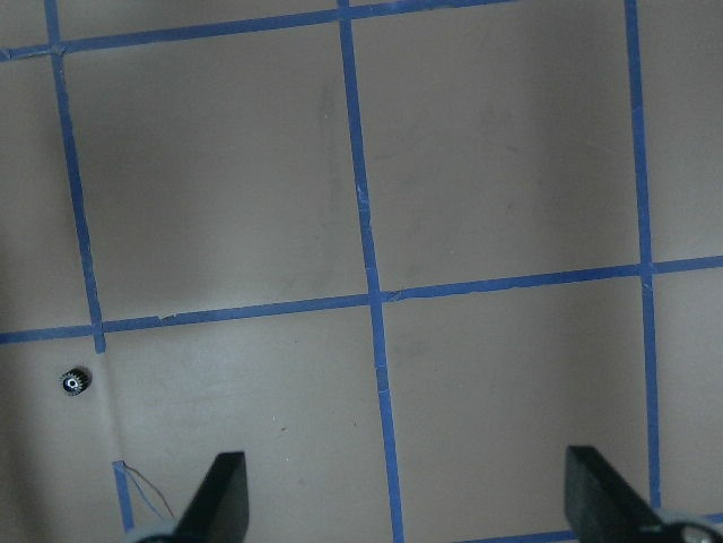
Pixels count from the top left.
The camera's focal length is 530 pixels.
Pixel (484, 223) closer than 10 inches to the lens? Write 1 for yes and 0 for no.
0
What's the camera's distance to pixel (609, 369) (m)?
That's 0.466 metres.
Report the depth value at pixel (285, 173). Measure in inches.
It's roughly 17.6 inches from the lens.
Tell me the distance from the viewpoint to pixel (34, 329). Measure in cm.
Approximately 46.3 centimetres.
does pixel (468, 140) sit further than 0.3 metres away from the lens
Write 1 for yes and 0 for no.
1
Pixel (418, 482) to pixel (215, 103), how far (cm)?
That's roughly 37.7 centimetres.
